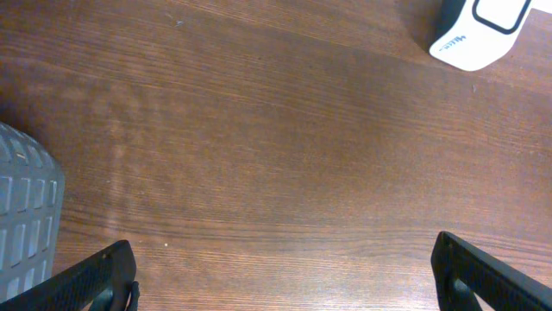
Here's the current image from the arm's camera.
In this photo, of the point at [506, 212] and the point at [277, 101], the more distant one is the point at [506, 212].
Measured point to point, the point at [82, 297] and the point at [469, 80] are fifty-two centimetres apart.
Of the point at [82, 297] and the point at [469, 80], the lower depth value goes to the point at [82, 297].
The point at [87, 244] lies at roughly twenty-nine centimetres from the camera.
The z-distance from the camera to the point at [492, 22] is thirty-six centimetres.
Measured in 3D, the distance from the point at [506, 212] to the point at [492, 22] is twenty-seven centimetres.
